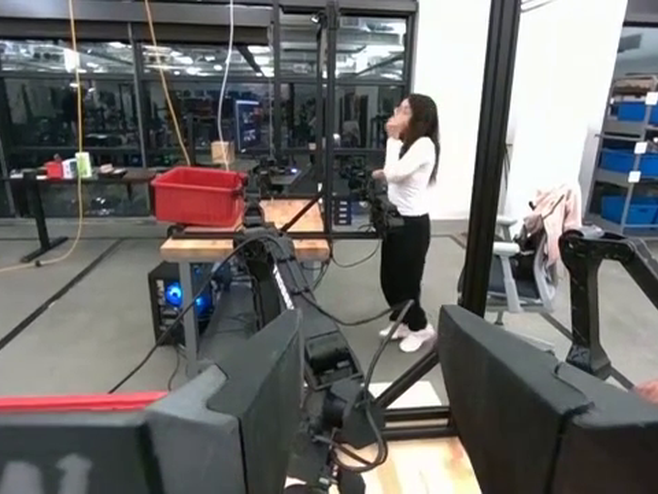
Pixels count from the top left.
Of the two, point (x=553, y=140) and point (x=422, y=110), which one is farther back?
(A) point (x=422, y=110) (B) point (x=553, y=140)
(B) point (x=553, y=140)
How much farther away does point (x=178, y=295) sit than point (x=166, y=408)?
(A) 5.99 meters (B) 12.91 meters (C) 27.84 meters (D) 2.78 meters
(D) 2.78 meters
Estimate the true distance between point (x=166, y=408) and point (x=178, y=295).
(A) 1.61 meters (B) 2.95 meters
(B) 2.95 meters
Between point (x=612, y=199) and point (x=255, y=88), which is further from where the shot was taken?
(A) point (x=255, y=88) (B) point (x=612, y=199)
(B) point (x=612, y=199)
